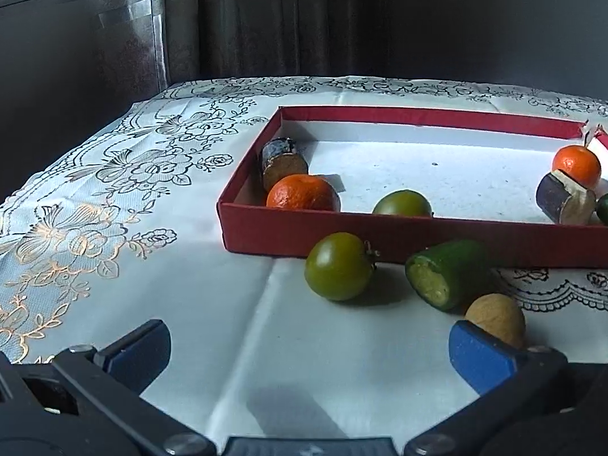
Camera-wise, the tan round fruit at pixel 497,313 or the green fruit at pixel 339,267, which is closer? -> the tan round fruit
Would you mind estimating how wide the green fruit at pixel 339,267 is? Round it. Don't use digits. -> three centimetres
